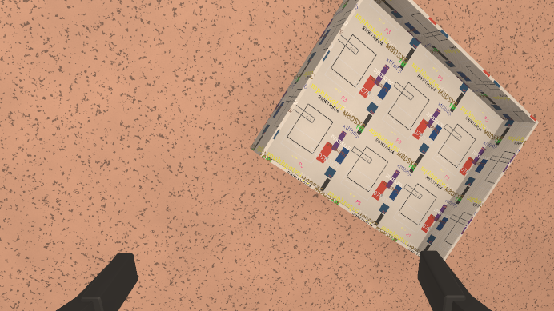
Which way, and how far, should the hand shift sideways to be centered on the point at (166, 258)?
Answer:
4.6 inches to the left
The tray at (396, 125) or the point at (290, 153) — which is the hand nearer to?
Answer:
the point at (290, 153)
Find: distance between gripper tips and the point at (158, 114).
Answer:
around 9.8 inches
Is the point at (166, 258) beyond where the jaws end up after a 3 inches advance along their pointing direction? (yes/no)
Answer:
yes
